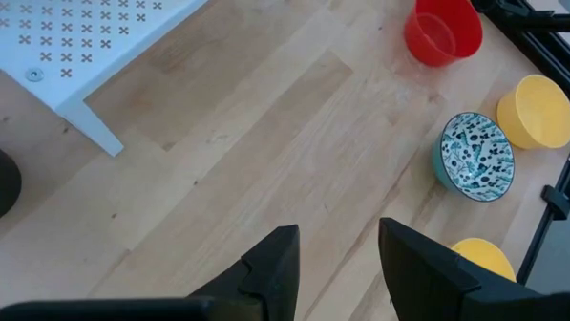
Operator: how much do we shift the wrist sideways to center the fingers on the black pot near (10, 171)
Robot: Maybe 272 mm to the left.
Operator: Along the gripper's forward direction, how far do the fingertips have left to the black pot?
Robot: 156 mm along the approach axis.
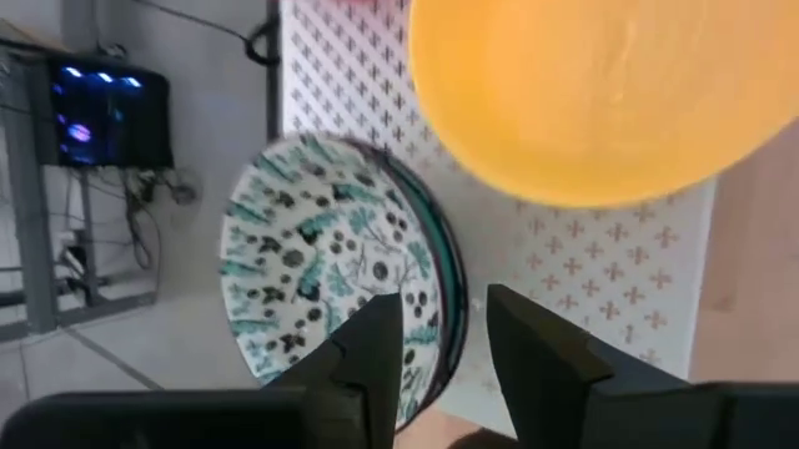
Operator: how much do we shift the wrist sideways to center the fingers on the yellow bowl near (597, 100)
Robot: Maybe 64 mm to the right.
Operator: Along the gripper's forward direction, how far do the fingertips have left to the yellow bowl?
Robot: 65 mm along the approach axis.
